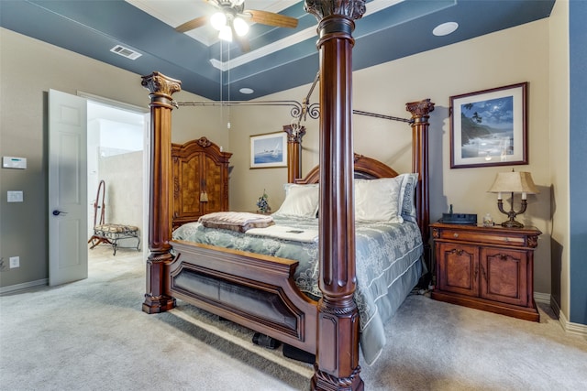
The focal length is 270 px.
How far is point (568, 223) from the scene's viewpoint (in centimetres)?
216

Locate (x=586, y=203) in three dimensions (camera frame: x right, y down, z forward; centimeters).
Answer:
(225, 6, 208)

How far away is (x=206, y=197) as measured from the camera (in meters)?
4.55

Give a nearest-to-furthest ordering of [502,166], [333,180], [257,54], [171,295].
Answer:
[333,180]
[171,295]
[502,166]
[257,54]

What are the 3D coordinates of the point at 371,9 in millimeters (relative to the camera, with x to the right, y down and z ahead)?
(854, -2051, 2979)

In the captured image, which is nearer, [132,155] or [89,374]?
[89,374]

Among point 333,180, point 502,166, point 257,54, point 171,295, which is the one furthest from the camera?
point 257,54

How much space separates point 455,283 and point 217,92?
4532 mm

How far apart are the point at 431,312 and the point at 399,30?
115 inches

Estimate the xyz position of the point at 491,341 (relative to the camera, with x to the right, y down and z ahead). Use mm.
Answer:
(1465, 1081, 2004)

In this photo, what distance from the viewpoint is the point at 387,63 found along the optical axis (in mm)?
3646

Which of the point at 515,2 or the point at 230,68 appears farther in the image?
the point at 230,68

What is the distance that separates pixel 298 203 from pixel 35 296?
3.04 metres

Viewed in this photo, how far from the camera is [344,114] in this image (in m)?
1.42

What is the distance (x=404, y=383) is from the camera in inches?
61.3

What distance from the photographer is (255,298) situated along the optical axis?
5.89 ft

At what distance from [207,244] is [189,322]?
0.69m

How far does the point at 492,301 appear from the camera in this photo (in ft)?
8.21

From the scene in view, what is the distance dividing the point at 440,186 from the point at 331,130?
246cm

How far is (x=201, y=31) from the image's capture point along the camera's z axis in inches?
146

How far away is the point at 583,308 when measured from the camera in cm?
209

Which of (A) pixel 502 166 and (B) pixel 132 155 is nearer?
(A) pixel 502 166

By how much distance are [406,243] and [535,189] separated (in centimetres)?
127
